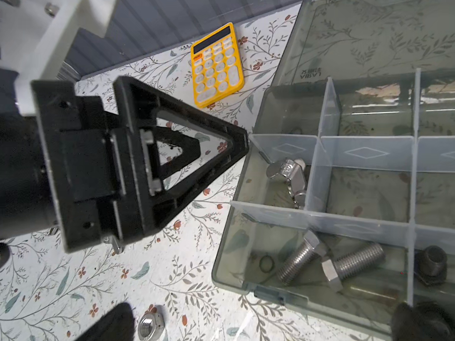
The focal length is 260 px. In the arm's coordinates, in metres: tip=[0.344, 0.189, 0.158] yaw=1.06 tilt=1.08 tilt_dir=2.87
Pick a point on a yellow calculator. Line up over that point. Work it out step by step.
Yellow calculator: at (216, 55)
Going straight down, the gripper lands at: (334, 329)
Offset right in the image ≈ -0.130 m
Offset up in the image ≈ 0.361 m
Image right, in the arm's axes = (cos(yaw), sin(yaw)) = (cos(1.06), sin(1.06)) = (0.489, 0.872)
Image up, in the arm's axes = (-sin(yaw), cos(yaw)) = (-0.872, 0.489)
Move = offset right × image right + offset up × image up = -0.130 × (0.489, 0.872) + 0.361 × (-0.872, 0.489) = (-0.378, 0.063) m
New position = tip + move = (0.344, 0.189) + (-0.378, 0.063) = (-0.034, 0.252) m
Length of the move = √((-0.378)² + 0.063²) = 0.383 m
Lined up to begin with (within 0.02 m)? 0.383 ≥ 0.02, so no
